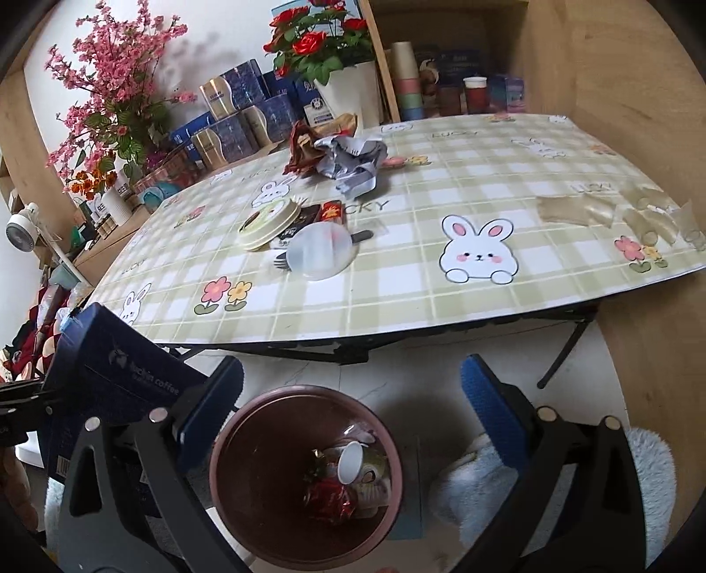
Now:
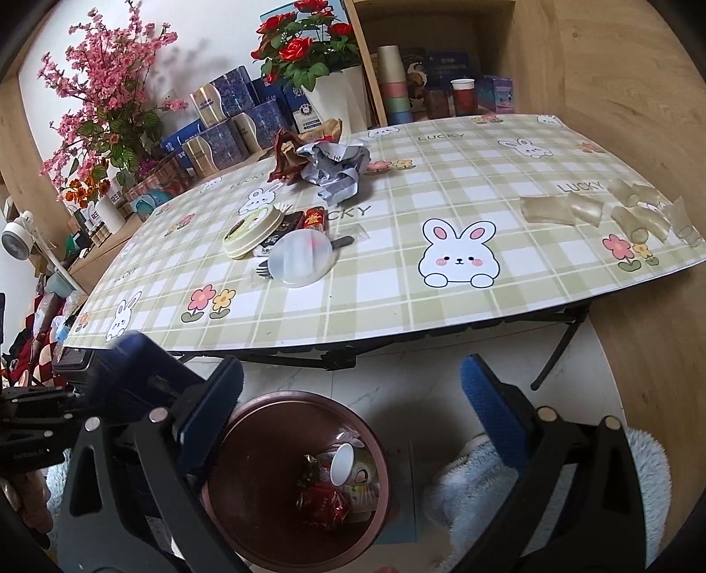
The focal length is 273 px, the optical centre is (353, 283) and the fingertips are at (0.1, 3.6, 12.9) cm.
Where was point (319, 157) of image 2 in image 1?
[337, 151]
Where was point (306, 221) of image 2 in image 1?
[324, 215]
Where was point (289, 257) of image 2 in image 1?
[309, 250]
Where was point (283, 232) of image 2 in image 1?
[301, 224]
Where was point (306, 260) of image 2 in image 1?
[326, 253]
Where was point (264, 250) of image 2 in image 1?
[281, 242]
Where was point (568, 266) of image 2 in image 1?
[583, 266]
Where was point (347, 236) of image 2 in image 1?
[366, 230]
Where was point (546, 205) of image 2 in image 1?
[560, 205]
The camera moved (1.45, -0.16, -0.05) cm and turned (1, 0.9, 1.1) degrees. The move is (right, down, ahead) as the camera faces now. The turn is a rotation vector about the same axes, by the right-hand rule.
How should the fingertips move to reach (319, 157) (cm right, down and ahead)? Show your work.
In image 1: (337, 151)
Lens distortion: too large to triangulate
Estimated depth ≈ 30.2 cm
Right of the camera ≈ -4.1 cm
Down from the camera ≈ -15.2 cm
Offset = (right, down, depth) − fingertips = (-4.1, -15.2, 30.2) − (0.1, 3.6, 12.9) = (-4.2, -18.8, 17.3) cm
Would closing now pinch that exact spot? no
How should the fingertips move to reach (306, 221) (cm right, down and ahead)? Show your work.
In image 1: (324, 215)
Lens distortion: small
Corrected for the turn = (324, 215) rotated by (-1, -0.9, -1.1) degrees = (319, 221)
Disparity in x = 319 − 306 = 13 px
Pixels from centre = 319 − 353 = -34 px
Depth = (focal length × move right − pixels from centre × move ahead) / disparity = (273 × 1.45 − (-34) × (-0.05)) / 13 = (395.85 − 1.7) / 13 = 394.15 / 13 = 30.3 cm
Right of the camera = (x − centre x) × depth / focal length = (306 − 353) × 30.3 / 273 = -5.2 cm
Down from the camera = (y − centre y) × depth / focal length = (221 − 283) × 30.3 / 273 = -6.9 cm
Offset = (right, down, depth) − fingertips = (-5.2, -6.9, 30.3) − (0.1, 3.6, 12.9) = (-5.3, -10.5, 17.4) cm
Would closing now pinch that exact spot? no
